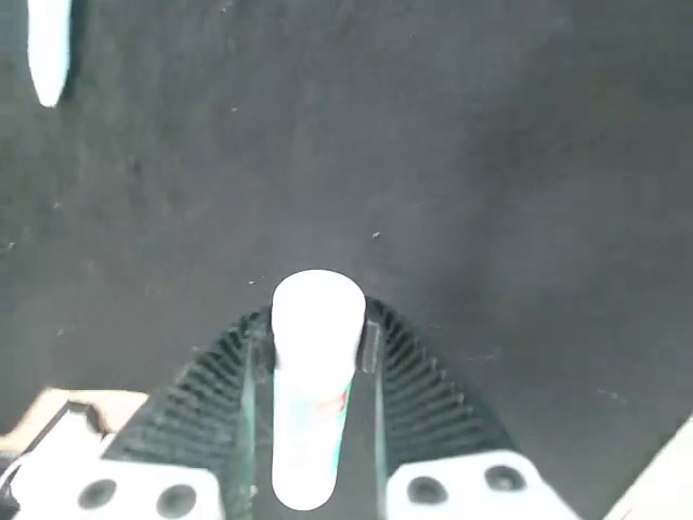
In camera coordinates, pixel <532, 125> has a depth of 0.19 meters.
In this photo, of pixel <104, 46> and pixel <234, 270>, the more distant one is pixel <234, 270>.
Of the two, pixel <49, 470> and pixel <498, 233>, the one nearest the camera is pixel <498, 233>.
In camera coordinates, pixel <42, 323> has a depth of 0.23 meters.
